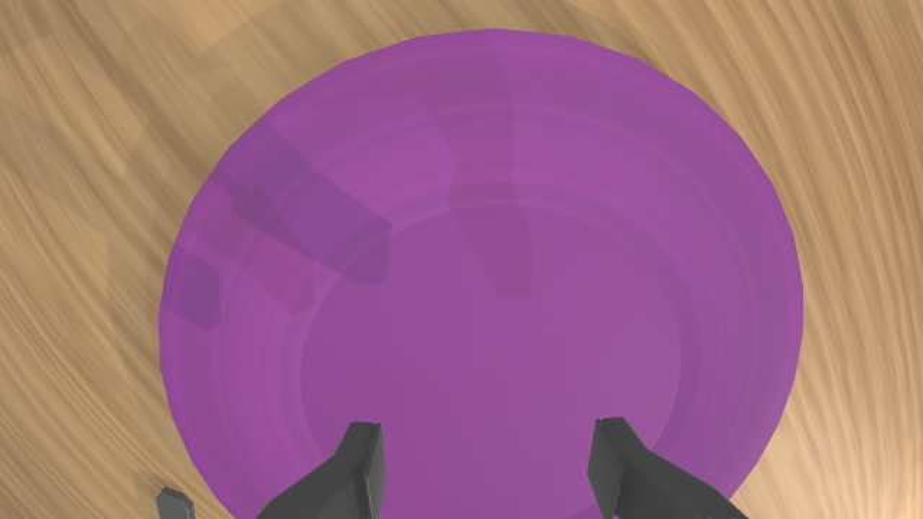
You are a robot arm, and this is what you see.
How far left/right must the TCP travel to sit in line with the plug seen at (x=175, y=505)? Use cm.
left 15.0
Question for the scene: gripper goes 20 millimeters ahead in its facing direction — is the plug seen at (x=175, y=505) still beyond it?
Yes
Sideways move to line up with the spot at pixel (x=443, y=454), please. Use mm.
left 15
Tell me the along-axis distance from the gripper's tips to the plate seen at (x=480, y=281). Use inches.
1.4
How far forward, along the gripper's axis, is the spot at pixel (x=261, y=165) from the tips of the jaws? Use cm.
2.4
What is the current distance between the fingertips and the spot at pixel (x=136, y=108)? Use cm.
17.5
